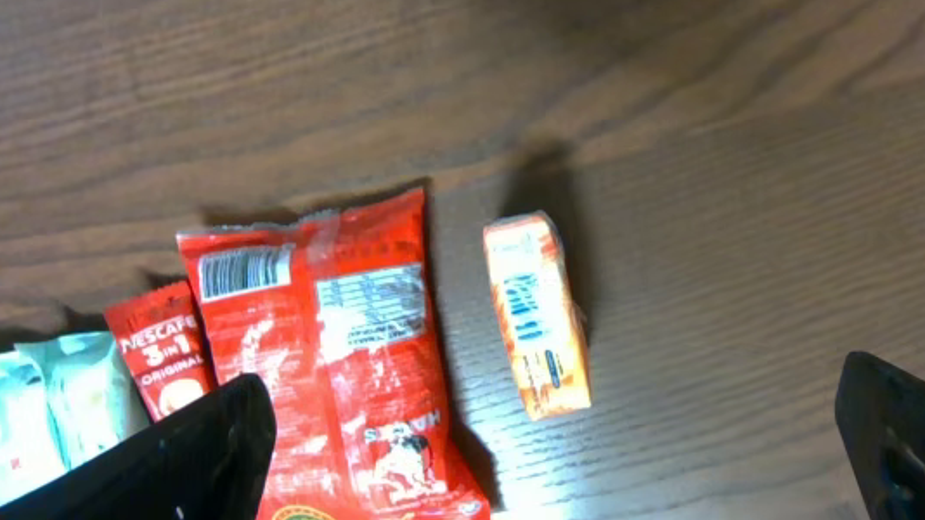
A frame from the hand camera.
### Splitting the image down the middle, would the left piece hold more or less of the white barcode label at (239, 271) than the right piece?
More.

### Which half of the frame is the worse place to drop a tool that must not touch the red pouch at (151, 321), right or left?
Left.

